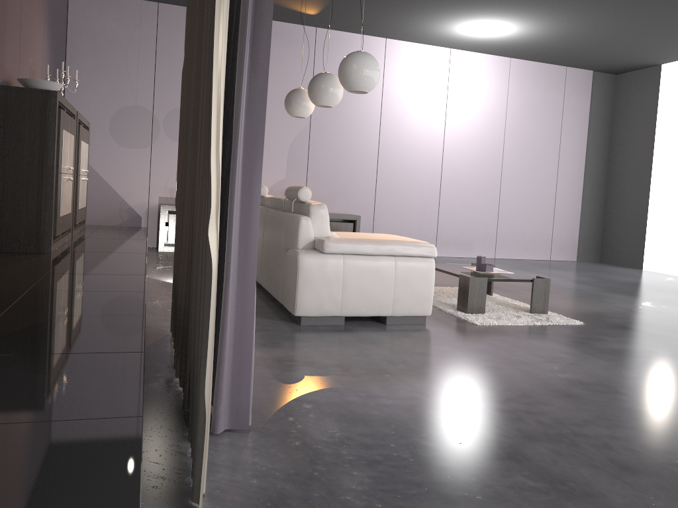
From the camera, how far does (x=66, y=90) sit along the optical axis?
22.6 feet

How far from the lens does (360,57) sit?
4087 millimetres

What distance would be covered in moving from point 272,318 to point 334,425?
172 cm

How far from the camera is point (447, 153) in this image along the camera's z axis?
8.48m

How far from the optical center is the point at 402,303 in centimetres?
376

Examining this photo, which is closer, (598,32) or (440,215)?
(598,32)

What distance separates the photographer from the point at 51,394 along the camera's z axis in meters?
1.39

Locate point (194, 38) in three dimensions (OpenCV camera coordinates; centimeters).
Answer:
(-61, -78, 246)

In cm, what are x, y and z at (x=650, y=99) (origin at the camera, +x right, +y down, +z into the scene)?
(461, -186, 867)

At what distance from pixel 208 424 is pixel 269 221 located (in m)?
2.91

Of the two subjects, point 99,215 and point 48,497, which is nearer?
point 48,497

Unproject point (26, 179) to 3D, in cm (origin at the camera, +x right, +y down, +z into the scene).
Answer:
(-204, -30, 383)

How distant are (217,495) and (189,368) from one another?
60 centimetres

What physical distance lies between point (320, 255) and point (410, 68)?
5.33m

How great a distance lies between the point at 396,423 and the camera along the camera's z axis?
2141 millimetres

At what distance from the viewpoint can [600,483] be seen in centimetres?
177

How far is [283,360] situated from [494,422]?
106cm

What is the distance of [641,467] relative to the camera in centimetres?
190

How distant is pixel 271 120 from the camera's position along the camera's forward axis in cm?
766

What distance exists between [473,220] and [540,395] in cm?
628

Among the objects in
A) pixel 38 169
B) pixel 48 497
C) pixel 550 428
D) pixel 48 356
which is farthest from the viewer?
pixel 38 169

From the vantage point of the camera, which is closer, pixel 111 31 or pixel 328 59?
pixel 111 31

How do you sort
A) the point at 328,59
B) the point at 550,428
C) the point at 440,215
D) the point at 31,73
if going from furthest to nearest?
1. the point at 440,215
2. the point at 328,59
3. the point at 31,73
4. the point at 550,428
